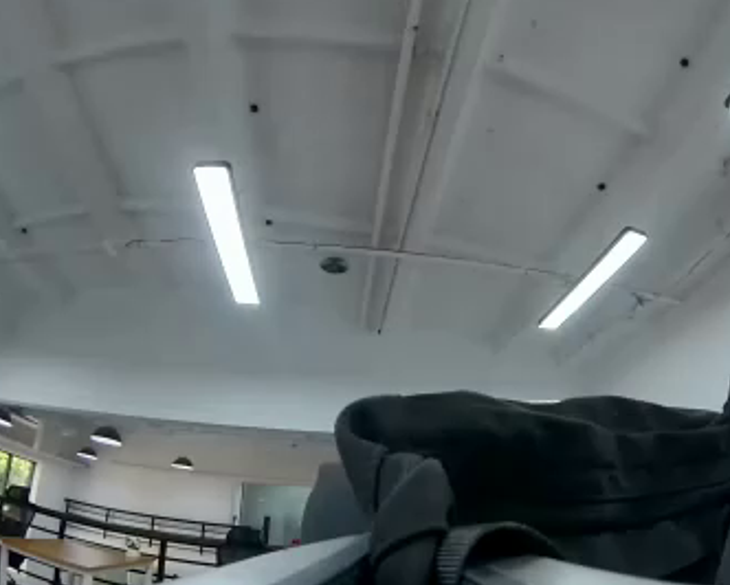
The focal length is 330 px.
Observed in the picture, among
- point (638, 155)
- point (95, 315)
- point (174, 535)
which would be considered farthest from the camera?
point (95, 315)

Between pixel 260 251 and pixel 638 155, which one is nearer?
pixel 638 155

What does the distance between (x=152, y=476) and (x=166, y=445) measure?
61.2cm

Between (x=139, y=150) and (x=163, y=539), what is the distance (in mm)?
3554

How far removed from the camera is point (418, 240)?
2.900 meters

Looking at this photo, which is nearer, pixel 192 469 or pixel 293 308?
pixel 293 308

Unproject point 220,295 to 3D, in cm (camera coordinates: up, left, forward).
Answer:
(0.5, 181.6, 412.3)

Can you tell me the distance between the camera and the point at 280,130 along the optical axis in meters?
2.477

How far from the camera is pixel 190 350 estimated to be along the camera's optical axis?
3.657m

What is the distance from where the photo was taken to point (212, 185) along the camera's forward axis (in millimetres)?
1821

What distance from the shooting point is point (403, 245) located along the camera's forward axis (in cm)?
296.4

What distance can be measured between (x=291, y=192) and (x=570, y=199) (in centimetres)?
235.3

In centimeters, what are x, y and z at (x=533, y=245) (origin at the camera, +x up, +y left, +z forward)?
(50.6, -158.4, 299.6)

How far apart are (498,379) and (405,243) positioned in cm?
222.0

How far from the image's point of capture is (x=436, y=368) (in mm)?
3884

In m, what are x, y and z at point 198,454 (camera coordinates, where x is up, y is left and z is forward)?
(-2.715, 3.026, 5.124)

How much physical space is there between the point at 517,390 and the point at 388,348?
1.766 metres

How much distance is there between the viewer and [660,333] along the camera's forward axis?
2.901 metres

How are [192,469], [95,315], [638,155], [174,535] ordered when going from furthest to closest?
[192,469], [95,315], [174,535], [638,155]

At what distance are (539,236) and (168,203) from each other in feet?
11.346

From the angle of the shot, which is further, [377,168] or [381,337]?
[381,337]

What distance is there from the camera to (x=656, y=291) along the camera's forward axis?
2.985 meters

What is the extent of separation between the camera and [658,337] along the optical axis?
2.921 metres
